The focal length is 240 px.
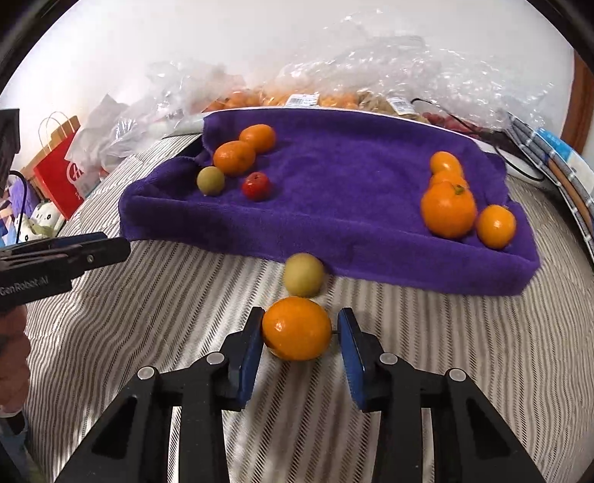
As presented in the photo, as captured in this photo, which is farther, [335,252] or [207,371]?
[335,252]

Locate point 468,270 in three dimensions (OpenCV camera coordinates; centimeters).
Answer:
(10.3, 1.6, 11.3)

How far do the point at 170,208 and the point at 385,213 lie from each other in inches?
6.51

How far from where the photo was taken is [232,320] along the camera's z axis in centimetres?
13.2

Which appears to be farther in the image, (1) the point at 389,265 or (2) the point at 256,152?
(2) the point at 256,152

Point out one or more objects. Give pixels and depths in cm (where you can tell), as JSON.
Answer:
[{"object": "round yellow-green fruit", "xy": [304, 275], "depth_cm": 12.9}, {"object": "round orange citrus fruit", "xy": [297, 328], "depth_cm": 9.6}, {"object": "small red fruit", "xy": [256, 186], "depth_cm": 18.6}, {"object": "striped grey-and-white quilted bed", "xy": [152, 323], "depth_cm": 13.1}, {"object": "red paper bag", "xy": [58, 172]}, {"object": "folded purple towel", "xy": [347, 177], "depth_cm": 21.2}]

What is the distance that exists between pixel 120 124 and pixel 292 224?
31.6cm

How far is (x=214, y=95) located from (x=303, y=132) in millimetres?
181

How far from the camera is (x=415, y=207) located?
0.586ft

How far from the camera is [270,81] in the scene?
1.212 feet

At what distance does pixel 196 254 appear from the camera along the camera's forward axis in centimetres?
16.9

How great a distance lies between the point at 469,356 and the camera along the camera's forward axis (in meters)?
0.100

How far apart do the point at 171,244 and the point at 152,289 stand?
0.044 metres

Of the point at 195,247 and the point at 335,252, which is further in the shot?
the point at 195,247

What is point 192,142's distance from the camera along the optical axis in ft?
0.769

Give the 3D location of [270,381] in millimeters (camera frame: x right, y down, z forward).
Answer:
(-14, 72, 107)

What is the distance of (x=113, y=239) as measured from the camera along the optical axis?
0.426 feet

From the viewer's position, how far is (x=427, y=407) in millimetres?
57
